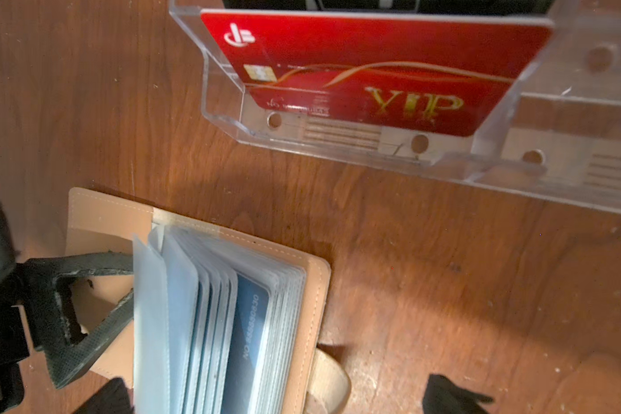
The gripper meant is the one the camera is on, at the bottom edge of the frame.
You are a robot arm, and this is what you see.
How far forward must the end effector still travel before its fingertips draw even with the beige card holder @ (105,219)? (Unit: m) approx. 0.098 m
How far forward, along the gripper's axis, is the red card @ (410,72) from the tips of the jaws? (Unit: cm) approx. 2.9 cm
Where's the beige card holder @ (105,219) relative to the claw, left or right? left
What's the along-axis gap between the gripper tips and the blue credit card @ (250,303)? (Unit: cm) approx. 3.1 cm
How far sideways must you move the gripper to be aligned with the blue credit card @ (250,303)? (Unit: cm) left by 1.2 cm
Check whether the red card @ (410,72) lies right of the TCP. yes
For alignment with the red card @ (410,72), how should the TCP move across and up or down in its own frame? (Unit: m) right by 0.035 m / up by 0.086 m
